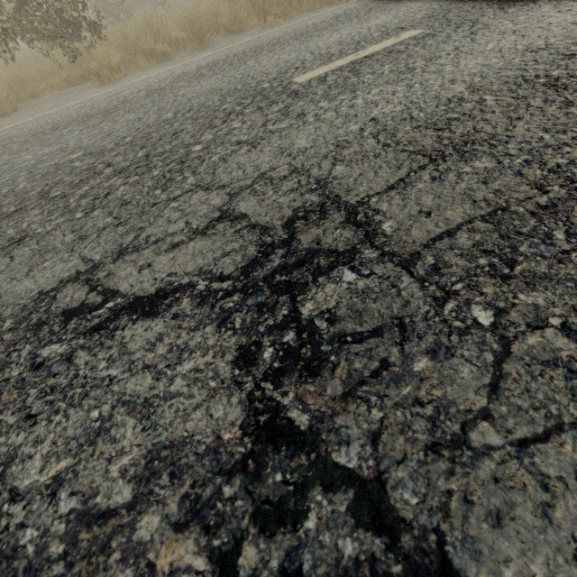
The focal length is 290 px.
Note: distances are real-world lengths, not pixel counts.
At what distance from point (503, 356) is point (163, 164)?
7.11ft

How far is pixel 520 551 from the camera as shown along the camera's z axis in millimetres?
588

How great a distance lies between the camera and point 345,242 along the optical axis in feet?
3.96

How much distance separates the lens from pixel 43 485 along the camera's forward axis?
0.82 meters

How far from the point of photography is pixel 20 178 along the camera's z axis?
2377 millimetres

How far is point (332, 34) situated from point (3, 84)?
323 inches

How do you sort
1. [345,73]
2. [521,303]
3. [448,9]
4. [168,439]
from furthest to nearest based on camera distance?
[448,9]
[345,73]
[521,303]
[168,439]

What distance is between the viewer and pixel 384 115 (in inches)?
72.9

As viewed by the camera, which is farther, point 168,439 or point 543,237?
point 543,237

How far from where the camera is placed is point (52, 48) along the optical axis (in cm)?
618

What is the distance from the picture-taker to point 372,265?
111 cm

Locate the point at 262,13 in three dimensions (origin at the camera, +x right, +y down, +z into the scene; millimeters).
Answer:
(-638, -6813, 7160)

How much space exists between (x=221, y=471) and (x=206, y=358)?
0.34m

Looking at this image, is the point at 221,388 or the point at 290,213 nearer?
the point at 221,388

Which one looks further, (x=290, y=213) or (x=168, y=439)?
(x=290, y=213)

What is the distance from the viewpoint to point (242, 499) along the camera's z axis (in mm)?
719

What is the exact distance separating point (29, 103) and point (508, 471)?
957cm

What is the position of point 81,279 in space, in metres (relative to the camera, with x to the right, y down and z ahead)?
(-0.97, -0.04, 1.35)

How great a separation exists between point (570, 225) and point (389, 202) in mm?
650

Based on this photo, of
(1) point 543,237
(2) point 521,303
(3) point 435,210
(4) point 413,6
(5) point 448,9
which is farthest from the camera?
(4) point 413,6

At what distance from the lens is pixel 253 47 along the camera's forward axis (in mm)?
4324

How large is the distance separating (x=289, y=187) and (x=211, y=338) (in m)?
0.91

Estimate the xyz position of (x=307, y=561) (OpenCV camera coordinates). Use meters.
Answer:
(0.04, 0.60, 0.63)
